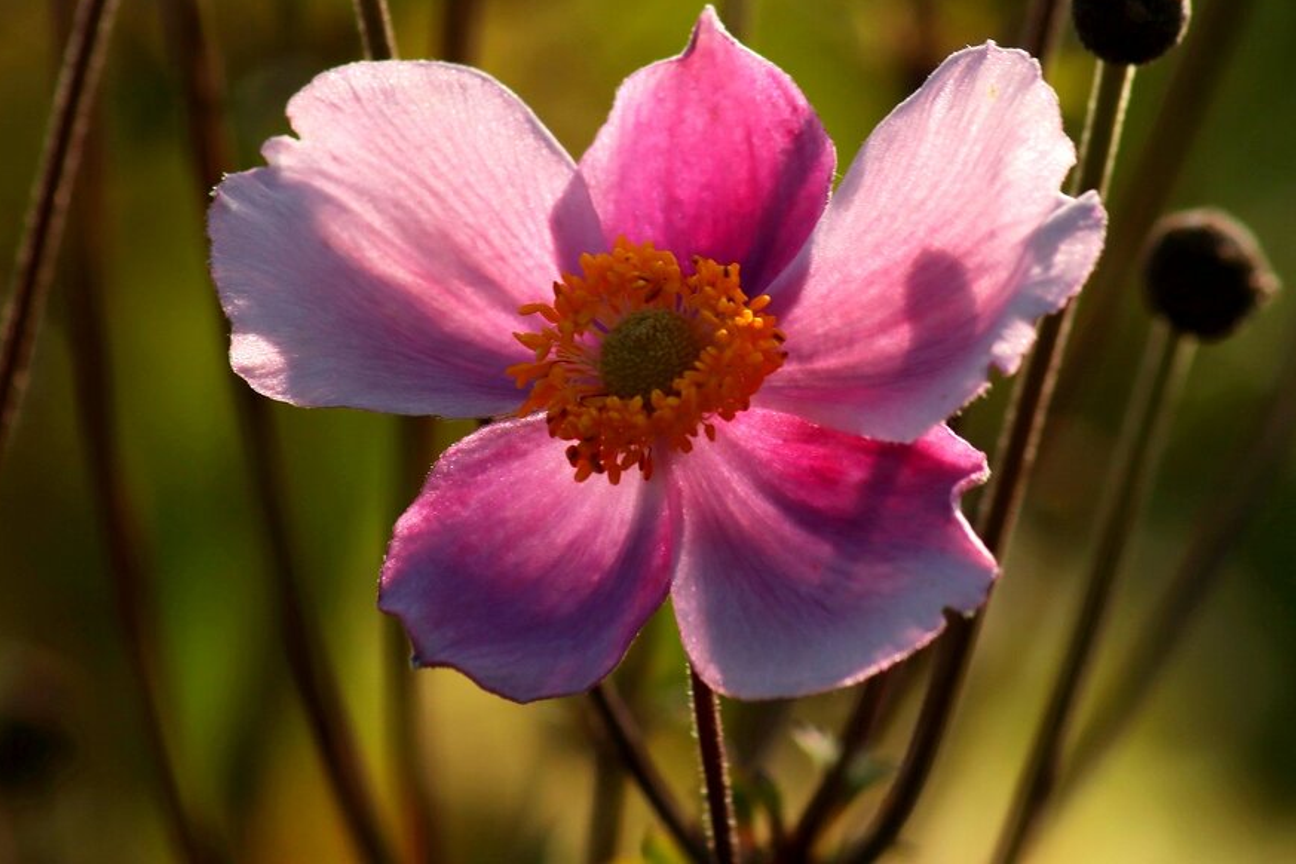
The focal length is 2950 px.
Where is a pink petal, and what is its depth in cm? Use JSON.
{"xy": [936, 254], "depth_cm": 21.3}
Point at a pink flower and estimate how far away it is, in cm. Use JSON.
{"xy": [659, 352], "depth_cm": 22.1}
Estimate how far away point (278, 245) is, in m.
0.22
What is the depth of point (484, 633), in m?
0.21
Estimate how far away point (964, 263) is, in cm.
21.1
